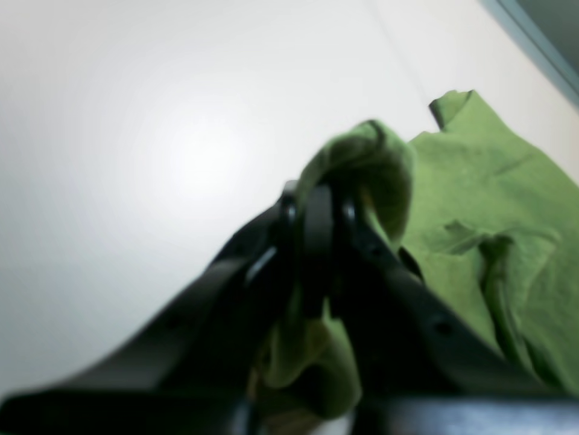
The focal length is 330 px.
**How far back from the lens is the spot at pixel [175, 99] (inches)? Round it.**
It's roughly 8 inches from the lens.

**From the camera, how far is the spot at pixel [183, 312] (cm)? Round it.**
Its depth is about 7 centimetres.

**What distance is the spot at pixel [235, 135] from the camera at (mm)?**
I'd estimate 211 millimetres.

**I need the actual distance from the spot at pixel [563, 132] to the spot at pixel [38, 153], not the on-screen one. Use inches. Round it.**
Roughly 25 inches.

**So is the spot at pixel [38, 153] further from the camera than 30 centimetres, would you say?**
No.

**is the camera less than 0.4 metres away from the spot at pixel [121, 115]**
Yes.

